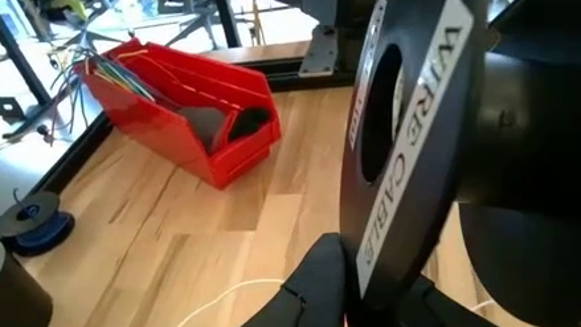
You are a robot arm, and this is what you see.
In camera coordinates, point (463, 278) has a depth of 34.2 cm.
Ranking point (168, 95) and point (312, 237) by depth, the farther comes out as point (168, 95).
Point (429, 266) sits 35.8 cm from the camera.
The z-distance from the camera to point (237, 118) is 47.8 cm.
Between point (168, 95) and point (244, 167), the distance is 20.0 cm.
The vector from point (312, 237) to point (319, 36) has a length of 39.3 cm.
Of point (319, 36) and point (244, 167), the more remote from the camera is point (319, 36).
